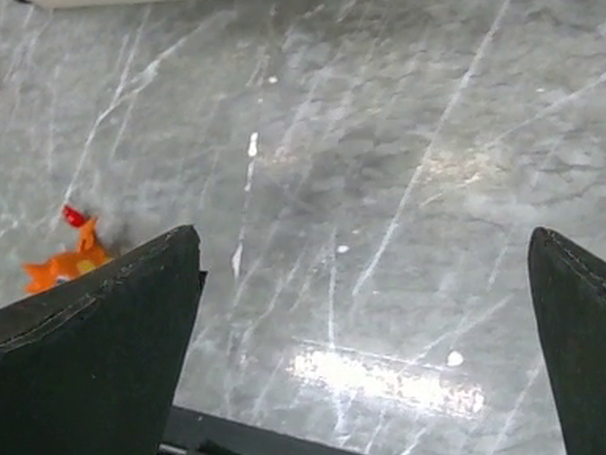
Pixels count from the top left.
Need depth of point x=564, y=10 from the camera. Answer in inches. 15 inches
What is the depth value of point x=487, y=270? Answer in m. 0.39 meters
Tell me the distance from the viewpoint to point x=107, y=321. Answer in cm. 11 centimeters
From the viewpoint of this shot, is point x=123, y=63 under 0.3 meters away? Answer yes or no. no
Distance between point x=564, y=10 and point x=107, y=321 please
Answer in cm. 37 centimeters
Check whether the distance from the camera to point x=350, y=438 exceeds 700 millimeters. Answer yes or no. no
